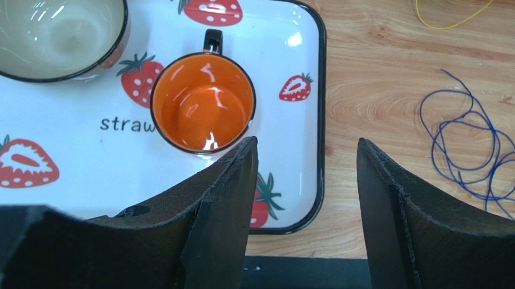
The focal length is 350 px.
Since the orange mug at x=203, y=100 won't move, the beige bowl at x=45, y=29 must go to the right in the image to meet it.
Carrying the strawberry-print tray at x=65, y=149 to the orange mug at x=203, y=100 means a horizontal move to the right in the frame.
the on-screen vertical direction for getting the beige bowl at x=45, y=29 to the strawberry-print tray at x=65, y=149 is down
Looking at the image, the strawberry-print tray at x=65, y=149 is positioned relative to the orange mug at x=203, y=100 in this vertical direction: down.
